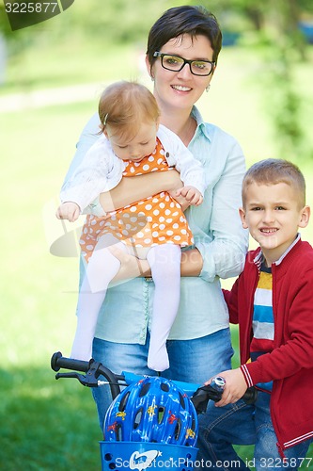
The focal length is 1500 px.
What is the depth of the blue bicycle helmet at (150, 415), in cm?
411.8
